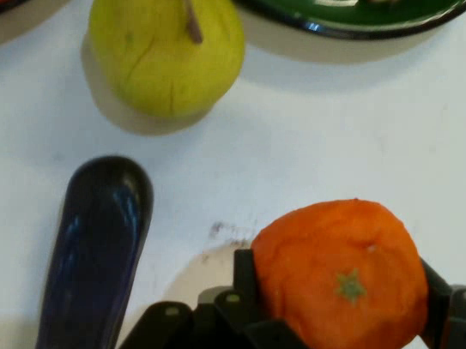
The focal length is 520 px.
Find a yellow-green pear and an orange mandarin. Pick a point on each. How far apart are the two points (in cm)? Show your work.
Yellow-green pear: pixel (166, 49), depth ≈ 22.7 cm
Orange mandarin: pixel (341, 275), depth ≈ 14.8 cm
Difference in the image plane ≈ 10.4 cm
Depth difference = 22.7 - 14.8 = 7.9 cm
Distance = √(difference in the image plane² + depth difference²) = √(10.4² + 7.9²) = 13.1 cm
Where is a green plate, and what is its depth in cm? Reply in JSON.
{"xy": [359, 18], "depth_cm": 29.6}
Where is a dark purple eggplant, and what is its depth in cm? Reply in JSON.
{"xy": [88, 263], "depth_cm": 23.9}
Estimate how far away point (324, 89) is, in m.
0.304
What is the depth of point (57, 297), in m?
0.236
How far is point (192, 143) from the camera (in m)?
0.286
